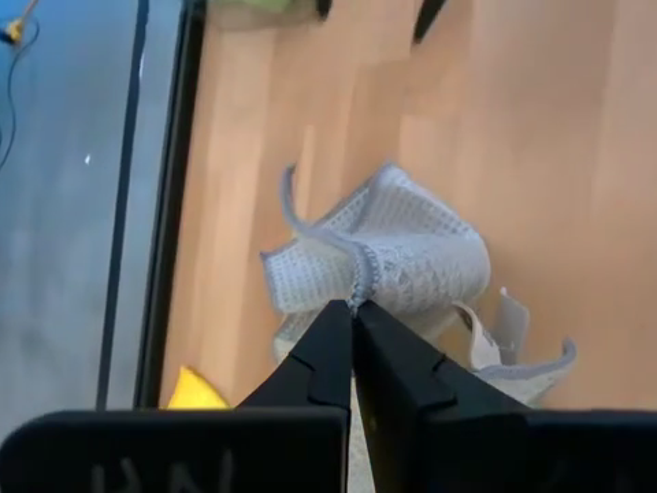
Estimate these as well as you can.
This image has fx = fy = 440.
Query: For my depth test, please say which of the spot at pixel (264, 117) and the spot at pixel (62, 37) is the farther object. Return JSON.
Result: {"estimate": "spot at pixel (62, 37)"}
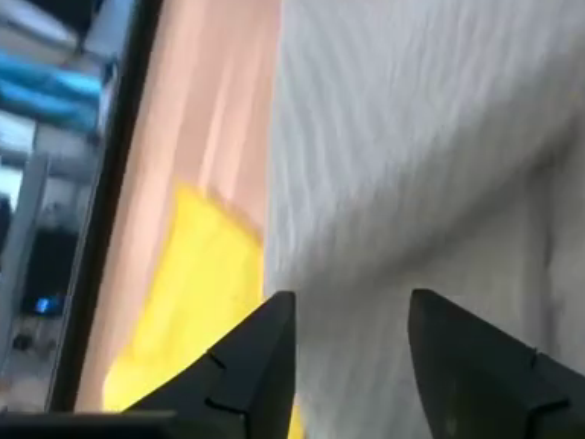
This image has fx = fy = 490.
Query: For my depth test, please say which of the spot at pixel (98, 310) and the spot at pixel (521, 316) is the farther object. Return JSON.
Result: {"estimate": "spot at pixel (98, 310)"}
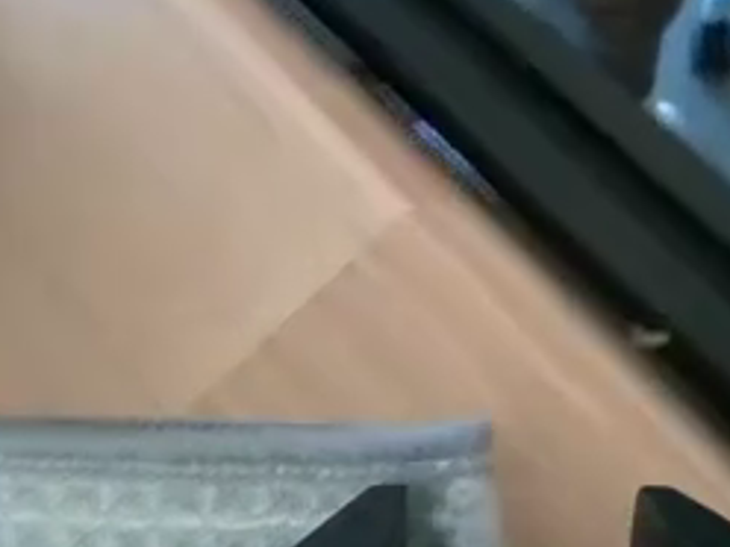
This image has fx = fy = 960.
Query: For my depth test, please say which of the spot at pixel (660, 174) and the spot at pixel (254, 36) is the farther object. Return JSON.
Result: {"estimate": "spot at pixel (254, 36)"}
